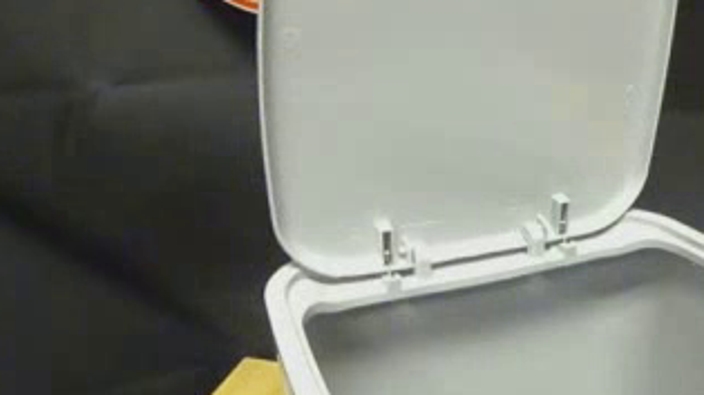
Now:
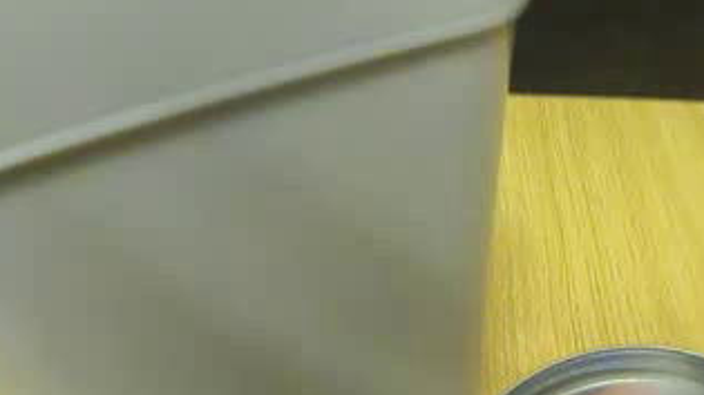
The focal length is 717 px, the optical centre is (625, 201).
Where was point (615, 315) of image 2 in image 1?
out of view
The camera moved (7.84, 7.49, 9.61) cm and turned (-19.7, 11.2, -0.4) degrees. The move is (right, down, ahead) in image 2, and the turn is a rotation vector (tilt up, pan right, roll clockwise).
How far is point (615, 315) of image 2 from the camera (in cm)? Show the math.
Match in image 1: out of view, so can't triangulate
Estimated depth ≈ 43.6 cm
